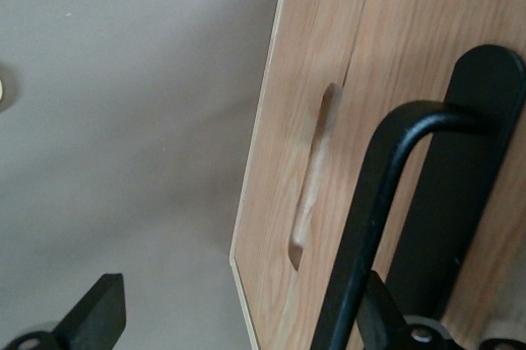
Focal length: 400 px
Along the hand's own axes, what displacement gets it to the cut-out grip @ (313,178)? 0.041 meters right, 0.012 meters up and 0.079 meters forward
